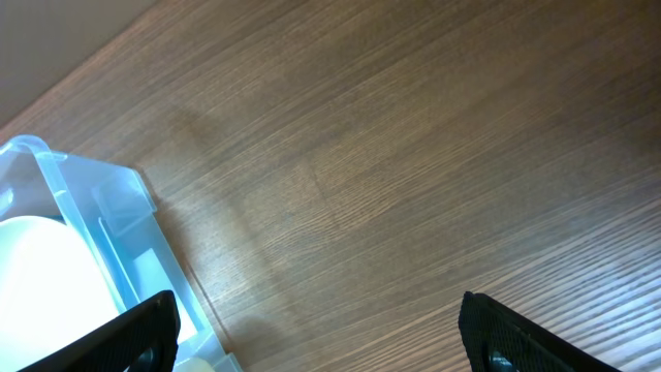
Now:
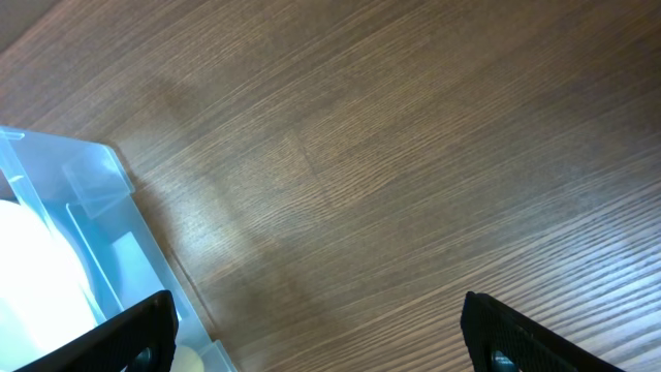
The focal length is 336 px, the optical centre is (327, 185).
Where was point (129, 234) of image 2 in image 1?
[150, 250]
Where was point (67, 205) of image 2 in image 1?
[99, 218]
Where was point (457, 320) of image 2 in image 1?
[459, 339]
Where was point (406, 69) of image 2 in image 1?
[407, 104]
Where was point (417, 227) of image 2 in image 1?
[420, 248]
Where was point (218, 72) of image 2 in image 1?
[239, 107]
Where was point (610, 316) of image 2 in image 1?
[609, 336]
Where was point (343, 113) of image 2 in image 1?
[350, 143]
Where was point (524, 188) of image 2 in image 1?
[518, 212]
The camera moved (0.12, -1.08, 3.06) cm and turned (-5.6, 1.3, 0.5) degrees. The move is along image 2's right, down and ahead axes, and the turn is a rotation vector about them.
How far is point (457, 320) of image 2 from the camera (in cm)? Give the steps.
Match in image 1: (459, 339)
Lens distortion: small
Without the rotation = (459, 339) rotated by (5.6, -1.3, -0.5) degrees = (447, 299)
Parallax in y = 299 - 320 = -21 px
Pixels from centre = 299 - 185 = 114 px
Depth = (focal length * move down - pixels from centre * move ahead) / parallax = (336 * (-1.08) - 114 * 3.06) / (-21) = (-362.88 - 348.84) / (-21) = -711.72 / (-21) = 33.9 cm
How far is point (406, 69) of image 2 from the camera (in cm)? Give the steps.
Match in image 1: (407, 104)
Lens distortion: small
Without the rotation = (407, 104) rotated by (5.6, -1.3, -0.5) degrees = (400, 68)
Parallax in x = 400 - 406 = -6 px, too small to triangulate
Depth ≈ 33.3 cm
